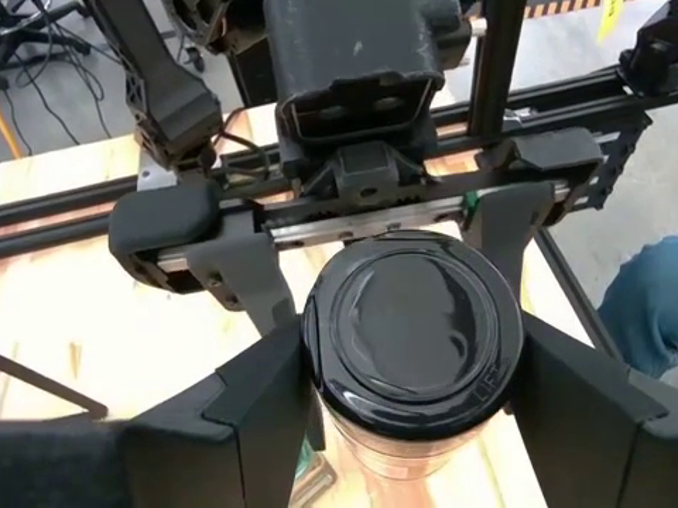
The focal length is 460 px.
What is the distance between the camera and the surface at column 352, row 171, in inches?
Roughly 6.4 in.

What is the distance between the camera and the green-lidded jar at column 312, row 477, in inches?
Roughly 15.6 in.

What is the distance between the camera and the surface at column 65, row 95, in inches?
Roughly 85.4 in.

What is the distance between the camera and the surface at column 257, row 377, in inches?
Roughly 2.9 in.

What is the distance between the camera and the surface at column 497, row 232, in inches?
Roughly 6.5 in.

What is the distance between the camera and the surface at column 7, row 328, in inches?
Roughly 20.9 in.

